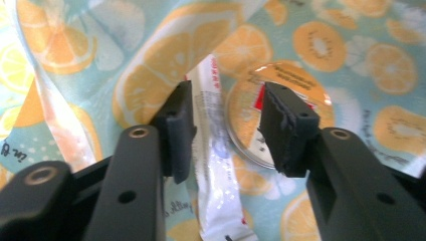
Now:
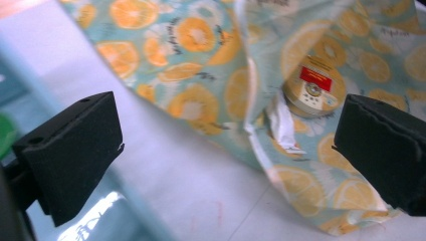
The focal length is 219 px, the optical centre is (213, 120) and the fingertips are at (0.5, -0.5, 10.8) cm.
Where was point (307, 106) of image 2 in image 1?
[260, 159]
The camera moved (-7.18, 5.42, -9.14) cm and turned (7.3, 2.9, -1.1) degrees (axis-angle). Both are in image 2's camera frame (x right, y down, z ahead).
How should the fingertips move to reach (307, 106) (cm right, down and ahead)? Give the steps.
Same point in image 1: (260, 159)
Lens distortion: small
Without the rotation = (260, 159) rotated by (-7.3, -2.9, 1.1) degrees = (249, 189)
Disparity in y = 189 - 106 = 83 px
Pixels from centre = 189 - 120 = 69 px
Depth = (focal length * move down - pixels from centre * move ahead) / disparity = (219 * 5.42 - 69 * (-9.14)) / 83 = (1186.98 - (-630.66)) / 83 = 1817.64 / 83 = 21.9 cm
Right of the camera ≈ 9.6 cm
Down from the camera ≈ -1.4 cm
Offset = (right, down, depth) - fingertips = (9.6, -1.4, 21.9) - (0.5, -0.5, 10.8) = (9.1, -0.9, 11.1) cm
Is that point where the fingertips would close? no
